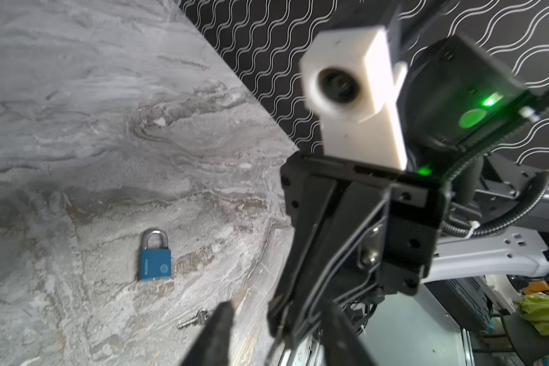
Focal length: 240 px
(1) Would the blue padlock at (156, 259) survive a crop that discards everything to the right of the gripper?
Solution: Yes.
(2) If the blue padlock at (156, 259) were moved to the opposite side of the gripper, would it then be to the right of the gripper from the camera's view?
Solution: Yes.
